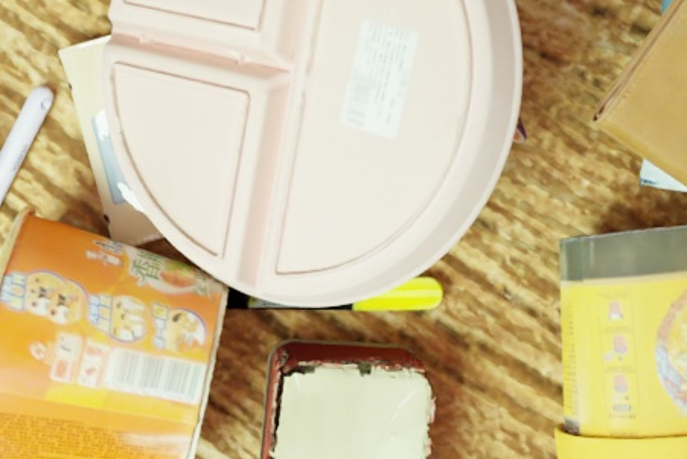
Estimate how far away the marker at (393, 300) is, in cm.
76.5
